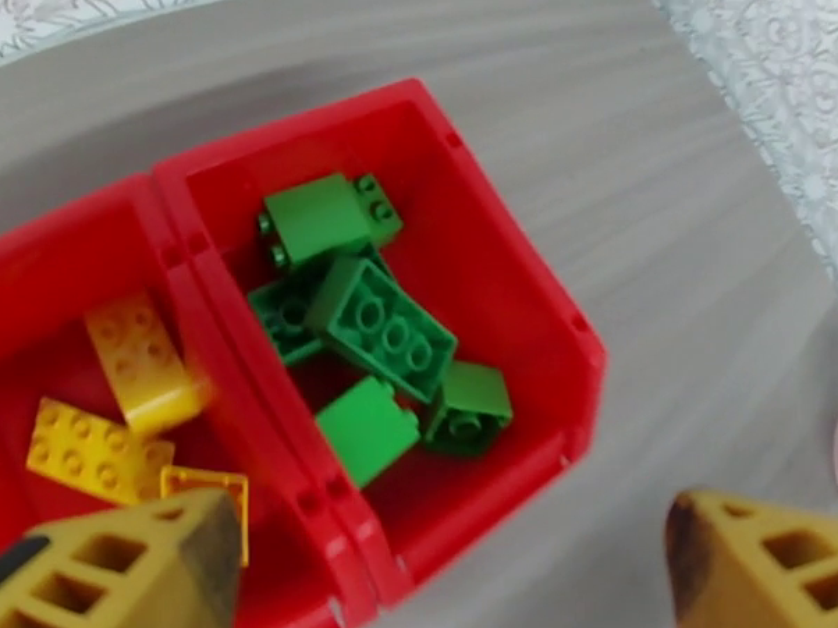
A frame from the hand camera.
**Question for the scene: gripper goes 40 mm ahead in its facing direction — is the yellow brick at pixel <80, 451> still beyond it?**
yes

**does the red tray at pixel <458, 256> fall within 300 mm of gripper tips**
yes

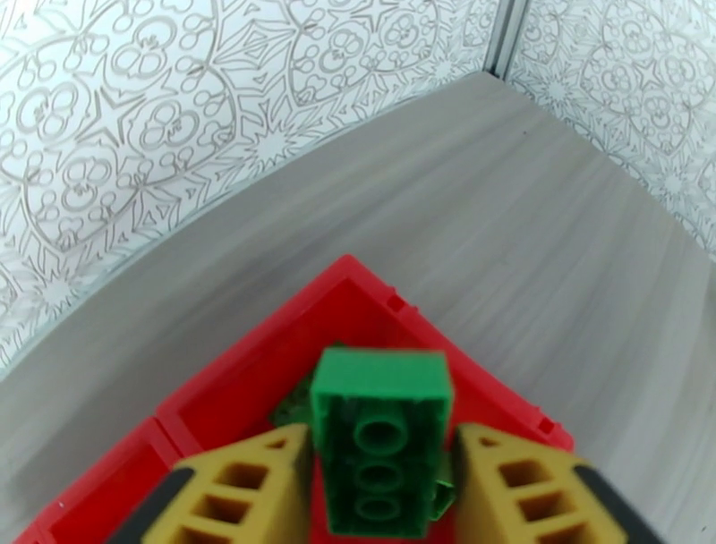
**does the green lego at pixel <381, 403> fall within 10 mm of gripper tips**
no

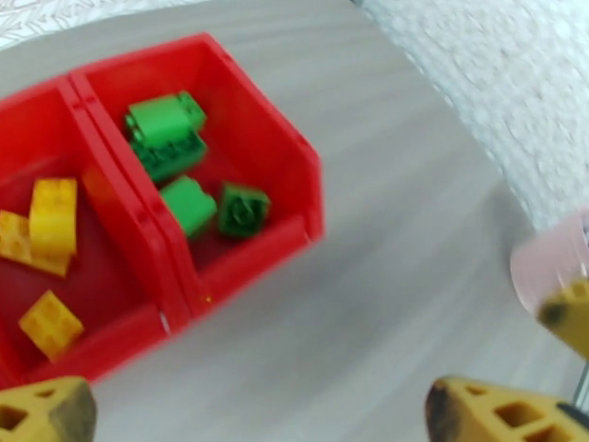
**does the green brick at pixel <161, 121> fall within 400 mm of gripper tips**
yes

